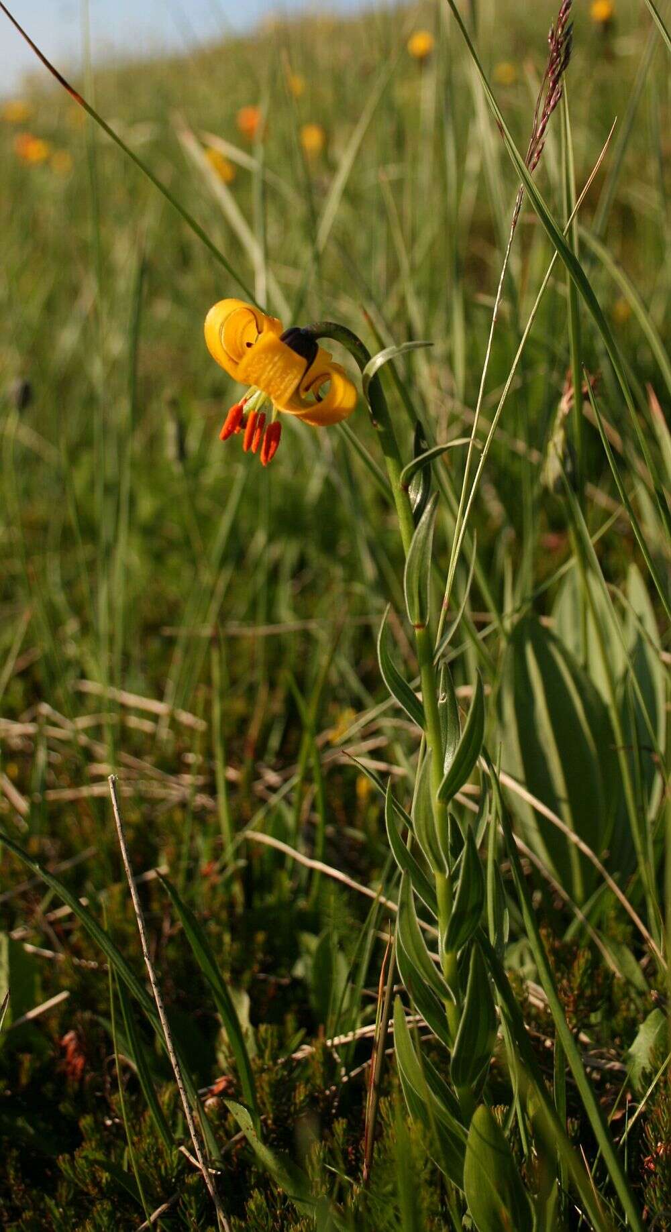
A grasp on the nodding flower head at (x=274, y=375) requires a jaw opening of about 5.7 centimetres.
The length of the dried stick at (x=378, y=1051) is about 9.8 centimetres.
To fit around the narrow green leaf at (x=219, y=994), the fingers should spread 0.6 centimetres.
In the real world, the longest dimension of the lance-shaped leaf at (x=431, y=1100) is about 7.4 centimetres.
